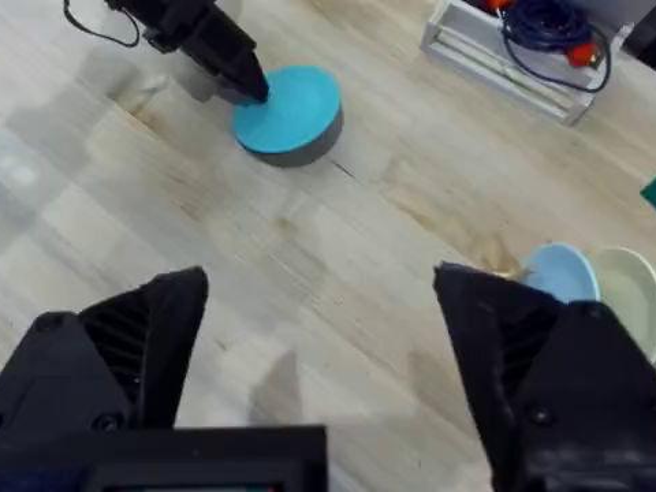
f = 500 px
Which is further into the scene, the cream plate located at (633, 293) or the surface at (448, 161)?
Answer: the surface at (448, 161)
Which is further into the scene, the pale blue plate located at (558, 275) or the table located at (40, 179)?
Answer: the table
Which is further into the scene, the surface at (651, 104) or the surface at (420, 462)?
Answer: the surface at (651, 104)
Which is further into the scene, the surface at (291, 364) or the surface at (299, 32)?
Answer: the surface at (299, 32)
